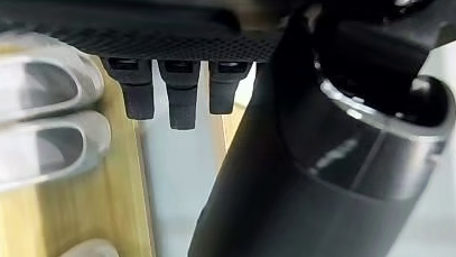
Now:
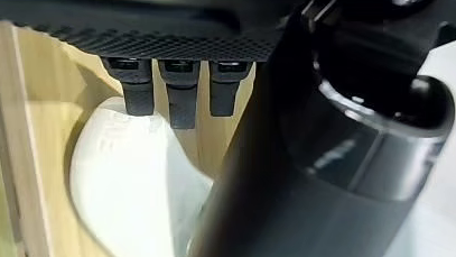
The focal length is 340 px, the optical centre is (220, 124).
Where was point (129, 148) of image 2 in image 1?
hidden
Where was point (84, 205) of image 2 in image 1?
out of view
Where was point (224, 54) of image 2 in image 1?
on the gripper
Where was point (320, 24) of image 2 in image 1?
on the gripper
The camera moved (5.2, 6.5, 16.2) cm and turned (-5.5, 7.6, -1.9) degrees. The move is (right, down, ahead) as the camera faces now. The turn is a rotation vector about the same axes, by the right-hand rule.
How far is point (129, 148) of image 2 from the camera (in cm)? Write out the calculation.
In image 1: hidden, so can't triangulate
Depth by eye ≈ 19.0 cm
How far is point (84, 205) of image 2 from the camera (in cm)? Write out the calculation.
In image 1: out of view, so can't triangulate
Depth by eye ≈ 19.6 cm
